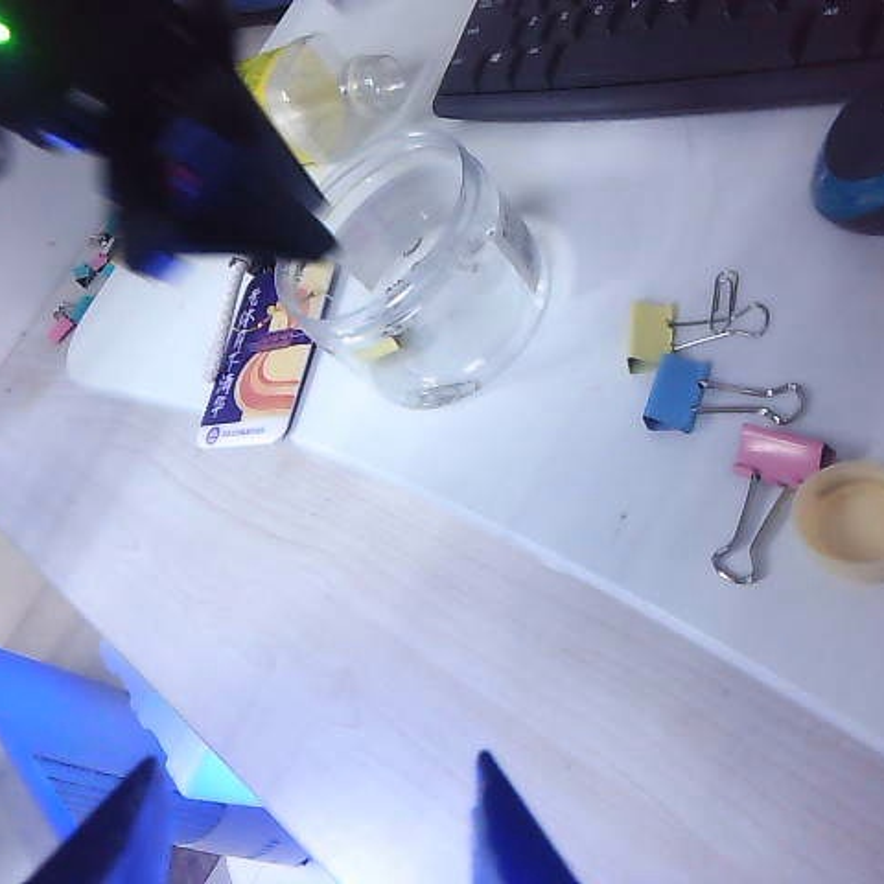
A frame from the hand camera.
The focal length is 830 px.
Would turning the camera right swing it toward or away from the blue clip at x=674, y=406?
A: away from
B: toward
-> B
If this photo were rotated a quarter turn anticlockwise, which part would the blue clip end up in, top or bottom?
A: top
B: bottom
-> A
